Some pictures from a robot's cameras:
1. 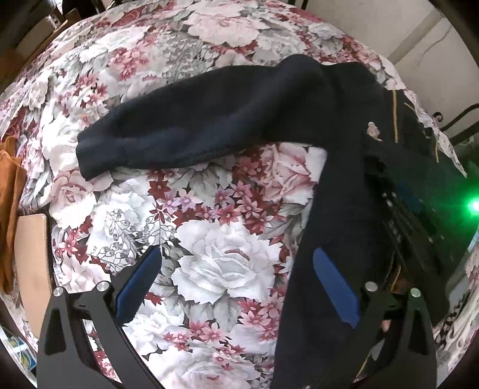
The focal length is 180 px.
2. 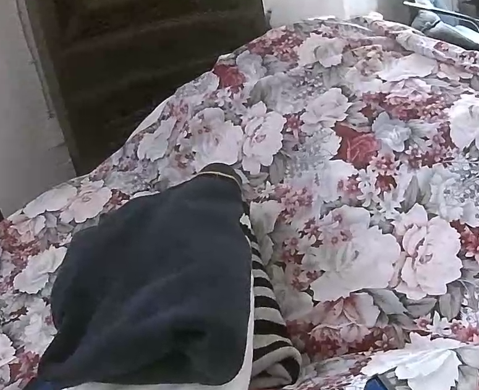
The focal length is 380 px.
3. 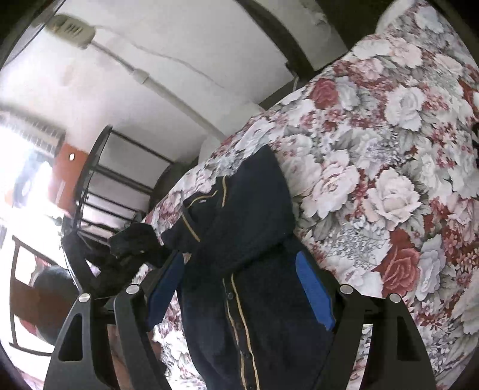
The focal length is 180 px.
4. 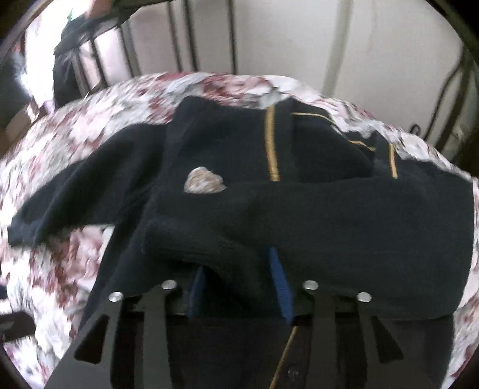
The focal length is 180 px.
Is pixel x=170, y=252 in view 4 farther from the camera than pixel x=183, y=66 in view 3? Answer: nope
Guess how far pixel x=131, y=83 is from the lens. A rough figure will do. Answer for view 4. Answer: 26 centimetres
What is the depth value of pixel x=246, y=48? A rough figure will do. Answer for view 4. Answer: 49 centimetres
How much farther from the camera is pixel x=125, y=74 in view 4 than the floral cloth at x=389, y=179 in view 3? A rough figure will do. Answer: 47 centimetres
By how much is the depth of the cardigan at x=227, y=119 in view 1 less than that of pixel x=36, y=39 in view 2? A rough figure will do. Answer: 59 centimetres
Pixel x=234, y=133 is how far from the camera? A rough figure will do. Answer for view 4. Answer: 17 centimetres
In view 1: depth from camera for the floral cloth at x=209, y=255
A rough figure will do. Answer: 16 centimetres
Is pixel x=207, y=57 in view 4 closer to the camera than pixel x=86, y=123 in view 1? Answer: nope
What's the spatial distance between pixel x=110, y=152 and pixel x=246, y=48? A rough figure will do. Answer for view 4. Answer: 62 centimetres
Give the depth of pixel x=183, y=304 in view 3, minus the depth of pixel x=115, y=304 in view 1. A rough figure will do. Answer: 31 centimetres
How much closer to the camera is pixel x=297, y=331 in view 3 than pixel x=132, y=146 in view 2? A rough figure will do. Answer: 49 centimetres
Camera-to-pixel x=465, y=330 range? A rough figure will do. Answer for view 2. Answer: 27 centimetres
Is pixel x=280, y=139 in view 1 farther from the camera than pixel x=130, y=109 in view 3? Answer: nope
